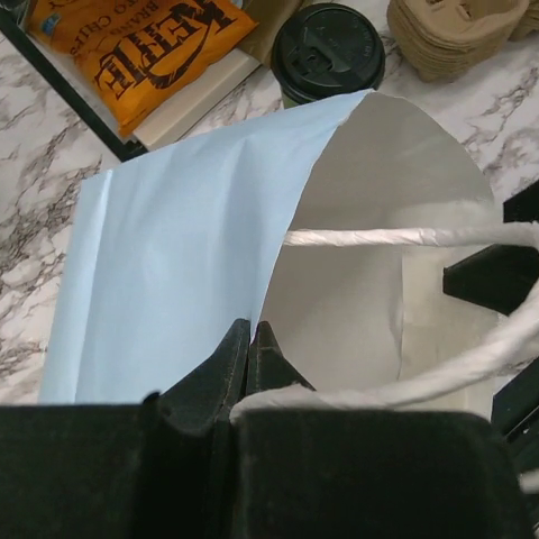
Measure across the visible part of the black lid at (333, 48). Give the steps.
Actual size ≈ 8.6 cm
Edges: (271, 62), (380, 39)
Apparent size = sqrt((380 - 271)^2 + (62 - 39)^2) = 111 px
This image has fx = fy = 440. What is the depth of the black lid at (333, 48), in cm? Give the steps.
Distance from the camera = focal length * actual size / apparent size = 440 * 8.6 / 111 = 34.1 cm
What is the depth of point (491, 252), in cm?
20.1
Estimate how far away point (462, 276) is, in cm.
21.8
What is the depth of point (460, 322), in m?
0.229
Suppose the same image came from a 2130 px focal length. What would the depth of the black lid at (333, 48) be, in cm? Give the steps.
Distance from the camera = focal length * actual size / apparent size = 2130 * 8.6 / 111 = 165.0 cm
